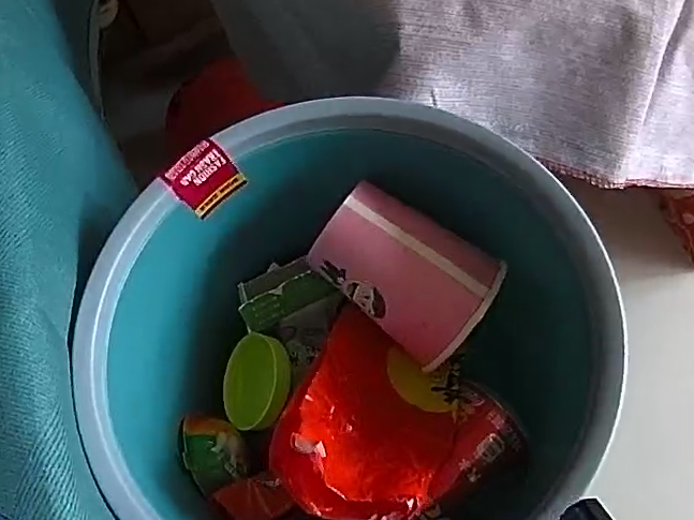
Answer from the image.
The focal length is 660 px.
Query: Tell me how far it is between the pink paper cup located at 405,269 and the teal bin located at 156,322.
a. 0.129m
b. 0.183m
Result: a.
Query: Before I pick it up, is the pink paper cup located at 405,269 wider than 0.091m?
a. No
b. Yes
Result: a.
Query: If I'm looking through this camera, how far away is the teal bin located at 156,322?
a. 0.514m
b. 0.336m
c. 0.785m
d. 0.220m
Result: b.
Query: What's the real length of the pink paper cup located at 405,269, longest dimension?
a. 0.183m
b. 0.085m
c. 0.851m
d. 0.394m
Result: b.
